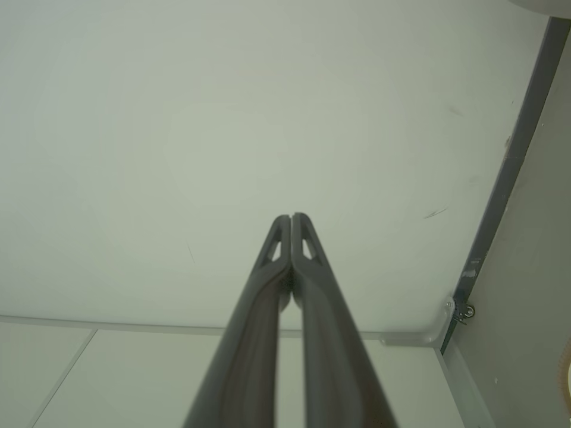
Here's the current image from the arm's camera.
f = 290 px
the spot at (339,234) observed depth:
84 cm
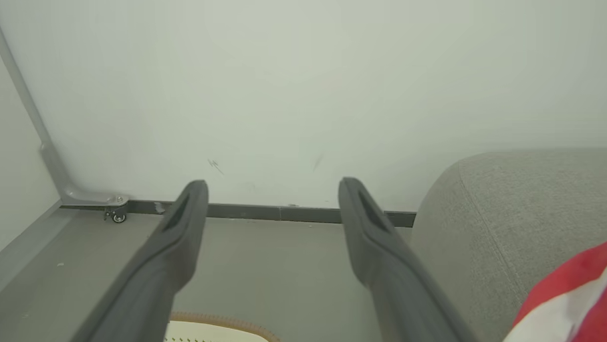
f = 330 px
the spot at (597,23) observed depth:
62 cm
